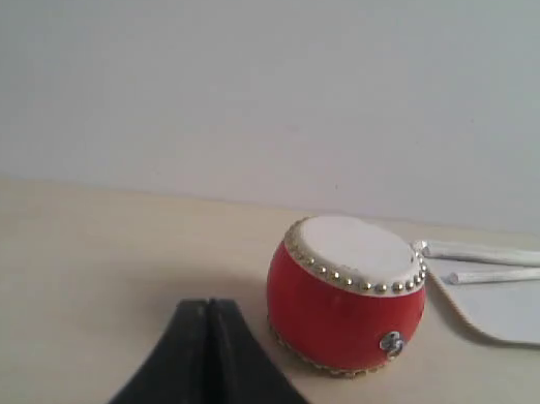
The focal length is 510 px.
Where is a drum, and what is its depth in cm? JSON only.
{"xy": [346, 281], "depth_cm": 39.6}
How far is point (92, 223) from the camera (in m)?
0.624
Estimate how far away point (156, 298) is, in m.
0.510
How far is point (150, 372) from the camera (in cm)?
8.4
